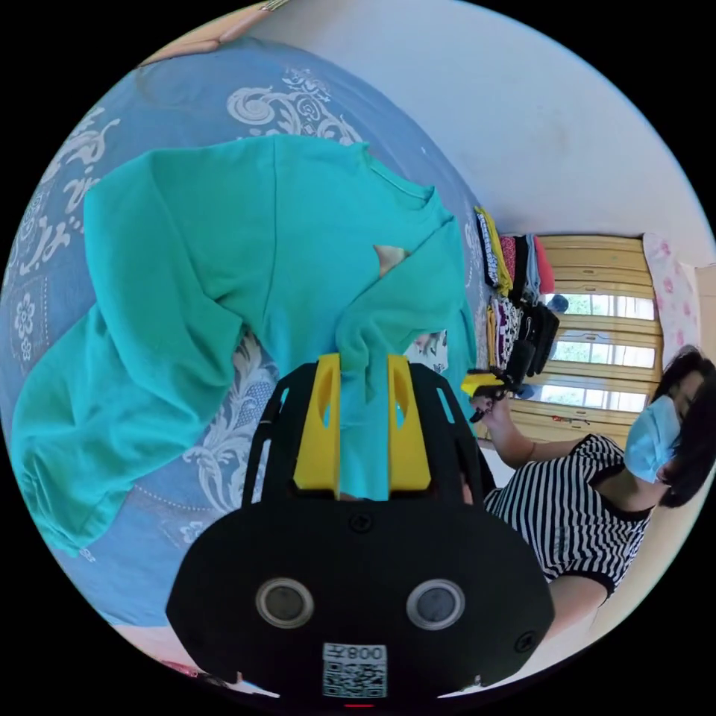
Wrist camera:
> Is pixel (544,329) nearer to the point the photo was taken from than pixel (289,266)?
no
> Report the depth value at pixel (192,473). Round it.
0.15 m
> Estimate the distance from the camera to pixel (512,323). Round it.
0.90 m
> How far from pixel (192,473) is pixel (242,204)? Round it.
0.27 m
> Distance of pixel (517,243) from the lens? Round it.
1.05 m
